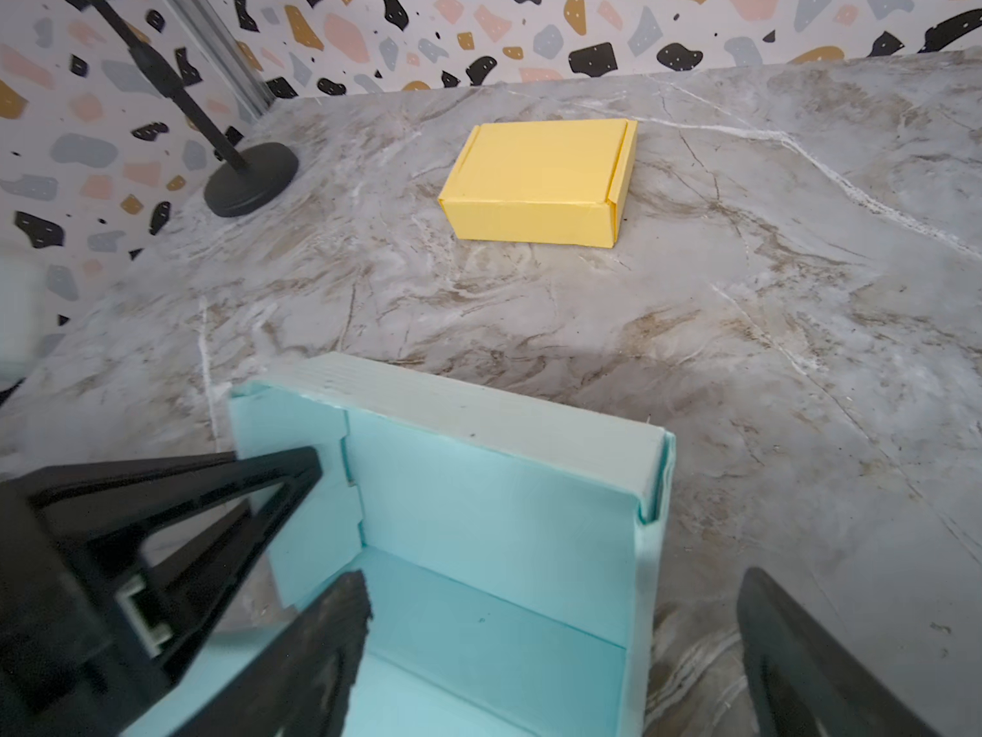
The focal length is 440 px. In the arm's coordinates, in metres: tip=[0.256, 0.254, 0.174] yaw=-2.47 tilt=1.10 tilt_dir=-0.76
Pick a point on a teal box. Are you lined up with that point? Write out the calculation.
Teal box: pixel (491, 501)
Going straight down, the gripper lands at: (612, 628)
Offset right in the image ≈ -0.044 m
Offset up in the image ≈ 0.043 m
Image right, in the arm's axes = (cos(yaw), sin(yaw)) = (cos(-2.47), sin(-2.47)) = (-0.783, -0.622)
Image up, in the arm's axes = (-sin(yaw), cos(yaw)) = (0.622, -0.783)
Move = offset right × image right + offset up × image up = -0.044 × (-0.783, -0.622) + 0.043 × (0.622, -0.783) = (0.061, -0.006) m
New position = tip + move = (0.256, 0.254) + (0.061, -0.006) = (0.317, 0.248) m
Distance to move = √(0.061² + (-0.006)²) = 0.061 m
Lined up (within 0.02 m)? 0.061 ≥ 0.02, so no
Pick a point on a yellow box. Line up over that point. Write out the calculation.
Yellow box: pixel (539, 180)
Going straight down, the gripper lands at: (612, 628)
Offset right in the image ≈ -0.037 m
Offset up in the image ≈ 0.296 m
Image right, in the arm's axes = (cos(yaw), sin(yaw)) = (cos(-2.47), sin(-2.47)) = (-0.783, -0.622)
Image up, in the arm's axes = (-sin(yaw), cos(yaw)) = (0.622, -0.783)
Move = offset right × image right + offset up × image up = -0.037 × (-0.783, -0.622) + 0.296 × (0.622, -0.783) = (0.213, -0.209) m
New position = tip + move = (0.256, 0.254) + (0.213, -0.209) = (0.469, 0.045) m
Distance to move = √(0.213² + (-0.209)²) = 0.298 m
Lined up before moving (within 0.02 m)? 0.298 ≥ 0.02, so no
